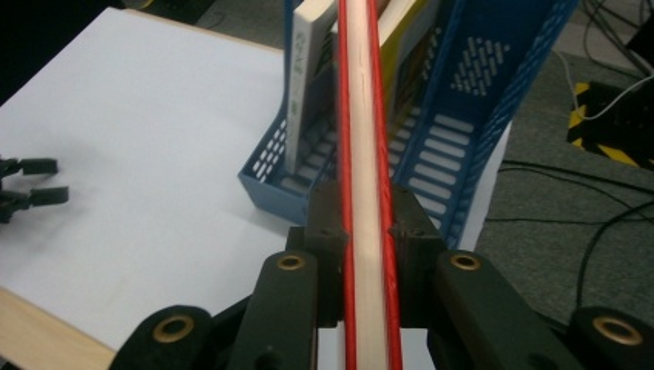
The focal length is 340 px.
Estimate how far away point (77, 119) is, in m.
0.551
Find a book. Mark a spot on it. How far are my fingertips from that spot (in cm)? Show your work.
Where the fingertips would meet: pixel (353, 204), depth: about 11.2 cm
Book: pixel (374, 346), depth: about 7.4 cm
Ahead = object depth - fingertip depth = 7.4 - 11.2 = -3.8 cm
Right of the fingertips: about 0.2 cm
Down from the fingertips: about 2.9 cm
Straight-line distance = sqrt(ahead^2 + right^2 + down^2) = sqrt((-3.8)^2 + 0.2^2 + 2.9^2) = 4.8 cm
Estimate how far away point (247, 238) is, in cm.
44.2
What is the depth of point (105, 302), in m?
0.413
